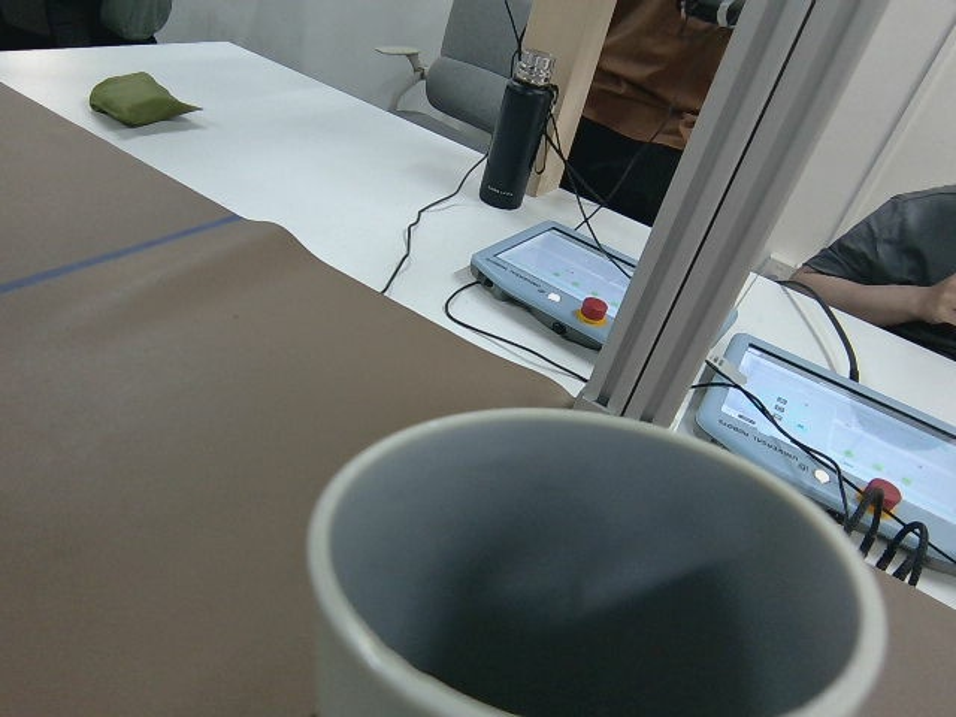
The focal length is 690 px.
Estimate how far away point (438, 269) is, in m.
0.873
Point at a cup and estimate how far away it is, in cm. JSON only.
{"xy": [516, 560], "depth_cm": 15.5}
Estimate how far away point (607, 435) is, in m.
0.148
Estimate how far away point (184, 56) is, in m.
1.341
